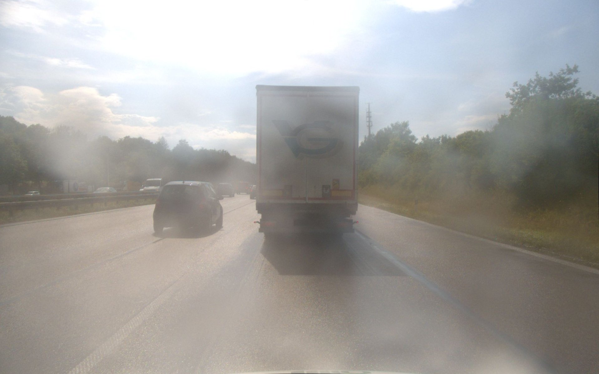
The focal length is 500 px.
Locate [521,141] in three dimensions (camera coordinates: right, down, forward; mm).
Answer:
(12004, -2262, 27867)

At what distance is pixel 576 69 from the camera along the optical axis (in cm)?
3279

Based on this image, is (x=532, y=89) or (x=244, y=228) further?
(x=532, y=89)

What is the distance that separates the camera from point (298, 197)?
485 inches

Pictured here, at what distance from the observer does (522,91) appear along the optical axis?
108 ft

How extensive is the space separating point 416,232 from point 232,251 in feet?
23.6

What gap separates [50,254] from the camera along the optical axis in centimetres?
1059

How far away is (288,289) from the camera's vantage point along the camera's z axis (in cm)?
733

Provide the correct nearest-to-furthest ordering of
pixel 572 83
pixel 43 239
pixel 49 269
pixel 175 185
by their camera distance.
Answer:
pixel 49 269 → pixel 43 239 → pixel 175 185 → pixel 572 83

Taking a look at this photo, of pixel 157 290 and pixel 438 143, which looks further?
pixel 438 143

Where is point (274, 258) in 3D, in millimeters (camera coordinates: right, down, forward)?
(-611, 1452, 10306)

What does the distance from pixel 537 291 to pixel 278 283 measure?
383 cm

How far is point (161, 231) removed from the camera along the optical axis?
15.1 metres

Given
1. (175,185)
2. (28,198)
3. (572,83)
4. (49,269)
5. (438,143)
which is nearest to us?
(49,269)

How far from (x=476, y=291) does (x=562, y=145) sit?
20.5m

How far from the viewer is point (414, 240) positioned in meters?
14.2

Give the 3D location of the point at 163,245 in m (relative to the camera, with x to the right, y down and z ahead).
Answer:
(-3.54, 1.46, 12.60)

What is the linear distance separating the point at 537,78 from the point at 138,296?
3278cm

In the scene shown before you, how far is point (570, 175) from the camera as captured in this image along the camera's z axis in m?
24.5

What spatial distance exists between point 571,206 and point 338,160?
1588 centimetres

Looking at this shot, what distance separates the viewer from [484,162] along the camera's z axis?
3585 centimetres

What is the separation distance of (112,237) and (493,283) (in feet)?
33.4

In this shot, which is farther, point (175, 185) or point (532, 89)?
point (532, 89)
